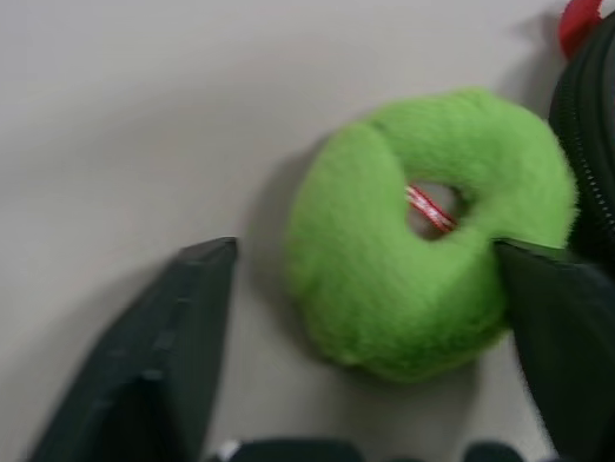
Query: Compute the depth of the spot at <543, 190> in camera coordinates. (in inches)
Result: Around 4.1 inches.
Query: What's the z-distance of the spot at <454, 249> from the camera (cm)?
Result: Its depth is about 10.0 centimeters.
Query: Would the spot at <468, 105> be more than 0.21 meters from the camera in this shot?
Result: no
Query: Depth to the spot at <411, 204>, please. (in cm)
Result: About 11.4 centimeters from the camera.
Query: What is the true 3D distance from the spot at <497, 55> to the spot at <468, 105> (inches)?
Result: My estimate is 2.2 inches.
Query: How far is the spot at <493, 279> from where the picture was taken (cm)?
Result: It's 9.8 centimeters away.
